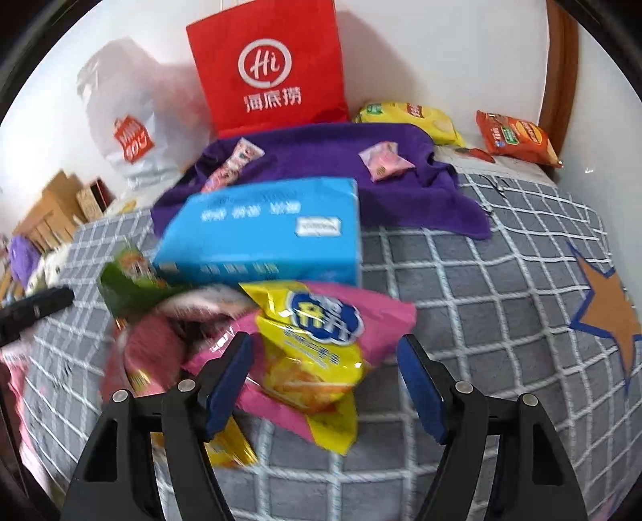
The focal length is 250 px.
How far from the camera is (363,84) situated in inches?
14.33

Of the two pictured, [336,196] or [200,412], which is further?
[336,196]

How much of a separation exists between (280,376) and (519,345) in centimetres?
16.9

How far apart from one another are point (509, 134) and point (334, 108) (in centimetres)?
32.8

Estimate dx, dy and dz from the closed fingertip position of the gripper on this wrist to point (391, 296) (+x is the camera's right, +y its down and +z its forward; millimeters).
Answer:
(47, -18, 50)

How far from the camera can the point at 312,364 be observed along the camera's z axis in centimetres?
10.9

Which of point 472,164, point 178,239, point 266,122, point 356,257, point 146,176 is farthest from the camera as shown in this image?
point 146,176

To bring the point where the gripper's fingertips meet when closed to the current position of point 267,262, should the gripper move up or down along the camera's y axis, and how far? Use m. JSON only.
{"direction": "up", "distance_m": 0.042}

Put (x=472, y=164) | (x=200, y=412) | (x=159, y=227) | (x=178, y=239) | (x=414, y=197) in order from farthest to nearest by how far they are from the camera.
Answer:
(x=472, y=164), (x=159, y=227), (x=414, y=197), (x=178, y=239), (x=200, y=412)

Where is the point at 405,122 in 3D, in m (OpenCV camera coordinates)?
(0.126, -0.239, 0.327)

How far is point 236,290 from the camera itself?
0.160 meters

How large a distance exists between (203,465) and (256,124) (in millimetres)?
434

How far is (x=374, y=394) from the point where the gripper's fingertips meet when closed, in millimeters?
49

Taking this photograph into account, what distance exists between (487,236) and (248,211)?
0.217 m

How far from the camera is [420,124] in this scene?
1.069 feet

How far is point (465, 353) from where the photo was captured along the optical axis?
0.472 ft

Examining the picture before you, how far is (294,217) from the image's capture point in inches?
6.15

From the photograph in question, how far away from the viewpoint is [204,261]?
14.8 cm

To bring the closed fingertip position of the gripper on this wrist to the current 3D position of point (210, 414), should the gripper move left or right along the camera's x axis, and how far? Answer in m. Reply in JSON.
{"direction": "left", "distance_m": 0.037}

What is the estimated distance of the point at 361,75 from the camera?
0.348 m

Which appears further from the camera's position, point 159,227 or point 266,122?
point 266,122

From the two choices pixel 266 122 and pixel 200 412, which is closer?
pixel 200 412

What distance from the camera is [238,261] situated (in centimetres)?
14.6

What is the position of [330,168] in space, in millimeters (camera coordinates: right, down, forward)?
(5, -135, 300)

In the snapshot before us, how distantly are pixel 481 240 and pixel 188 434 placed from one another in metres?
0.255

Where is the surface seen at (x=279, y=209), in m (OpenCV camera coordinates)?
(-0.032, -0.043, 0.163)

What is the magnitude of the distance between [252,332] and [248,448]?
2.95 inches
